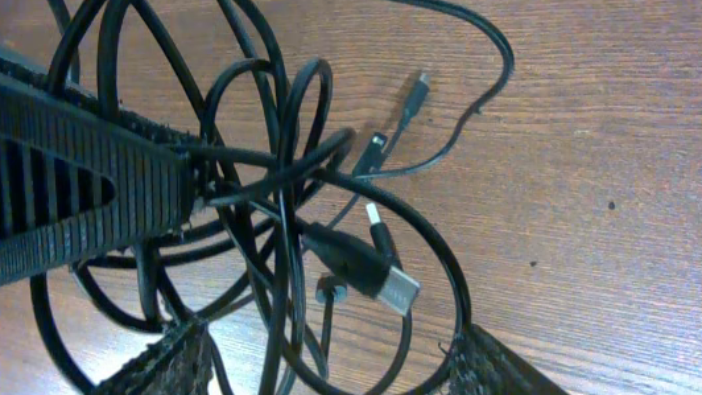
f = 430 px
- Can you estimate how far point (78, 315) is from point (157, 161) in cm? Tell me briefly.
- Estimated: 43 cm.
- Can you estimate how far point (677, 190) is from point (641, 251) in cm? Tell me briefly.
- Estimated: 4 cm.
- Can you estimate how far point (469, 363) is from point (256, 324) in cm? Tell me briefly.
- Estimated: 30 cm.
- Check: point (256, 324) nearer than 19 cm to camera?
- Nope
